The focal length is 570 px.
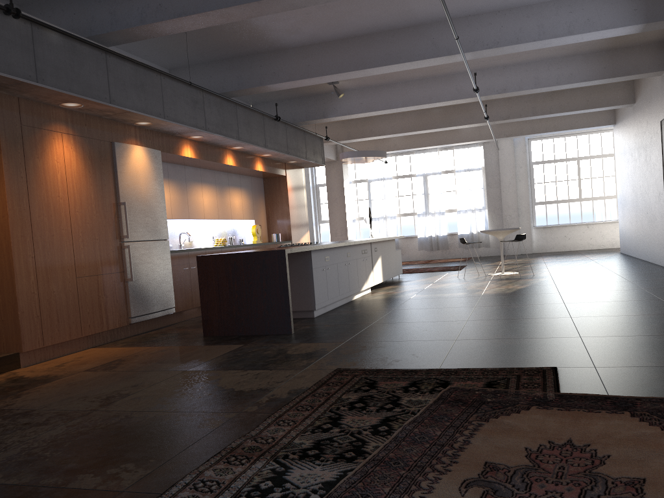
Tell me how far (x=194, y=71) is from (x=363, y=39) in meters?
2.83

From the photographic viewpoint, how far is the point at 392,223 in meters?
20.0

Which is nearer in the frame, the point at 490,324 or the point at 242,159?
the point at 490,324

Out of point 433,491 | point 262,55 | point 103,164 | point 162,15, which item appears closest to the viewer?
point 433,491

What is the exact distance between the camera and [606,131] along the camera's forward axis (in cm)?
1823

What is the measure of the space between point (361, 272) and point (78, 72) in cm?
530

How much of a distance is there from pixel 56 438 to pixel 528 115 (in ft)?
40.4

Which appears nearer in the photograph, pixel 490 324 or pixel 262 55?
pixel 490 324

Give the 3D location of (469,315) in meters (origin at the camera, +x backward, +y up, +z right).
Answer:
(-6.84, -0.64, 1.34)

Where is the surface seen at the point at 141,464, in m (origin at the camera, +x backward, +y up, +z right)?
(-2.87, -1.02, -1.08)

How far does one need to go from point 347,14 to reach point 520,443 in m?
6.46

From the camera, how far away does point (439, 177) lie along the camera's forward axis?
19511 millimetres

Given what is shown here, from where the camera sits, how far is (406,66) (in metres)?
8.43

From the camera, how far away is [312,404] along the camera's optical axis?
11.8ft

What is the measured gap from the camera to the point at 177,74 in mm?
9288

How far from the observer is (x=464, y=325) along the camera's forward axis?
615 centimetres

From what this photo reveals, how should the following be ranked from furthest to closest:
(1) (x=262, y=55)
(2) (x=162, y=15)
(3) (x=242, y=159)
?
(3) (x=242, y=159), (1) (x=262, y=55), (2) (x=162, y=15)

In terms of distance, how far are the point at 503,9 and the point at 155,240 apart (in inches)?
224

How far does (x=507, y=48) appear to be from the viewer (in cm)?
797

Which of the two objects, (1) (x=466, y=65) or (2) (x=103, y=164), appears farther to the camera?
(1) (x=466, y=65)

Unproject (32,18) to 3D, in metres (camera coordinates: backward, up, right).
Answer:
(-5.30, 2.24, -2.99)

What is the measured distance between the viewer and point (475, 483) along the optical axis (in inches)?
90.6

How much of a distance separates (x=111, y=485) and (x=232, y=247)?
7.37m
